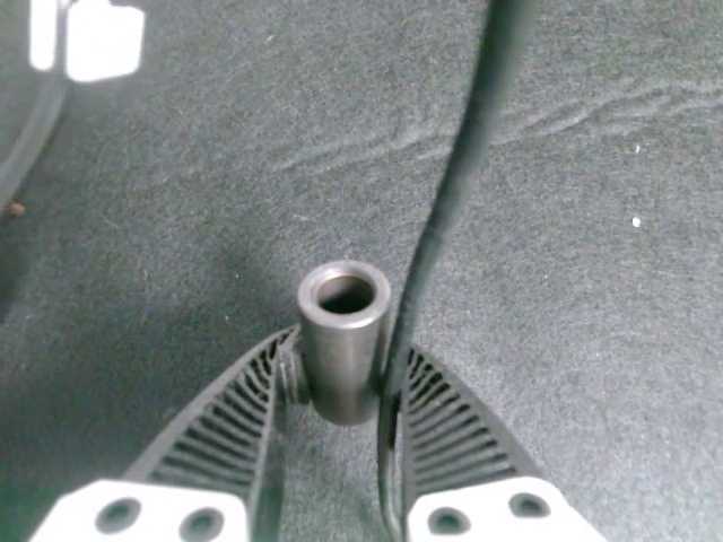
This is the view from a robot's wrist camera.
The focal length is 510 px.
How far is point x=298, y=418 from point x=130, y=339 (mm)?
63
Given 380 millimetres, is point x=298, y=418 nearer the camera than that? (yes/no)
Yes.
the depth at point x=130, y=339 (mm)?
174
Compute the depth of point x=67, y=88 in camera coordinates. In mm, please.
195
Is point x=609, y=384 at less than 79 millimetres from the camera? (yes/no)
No.
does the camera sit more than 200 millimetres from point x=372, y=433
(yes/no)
No.
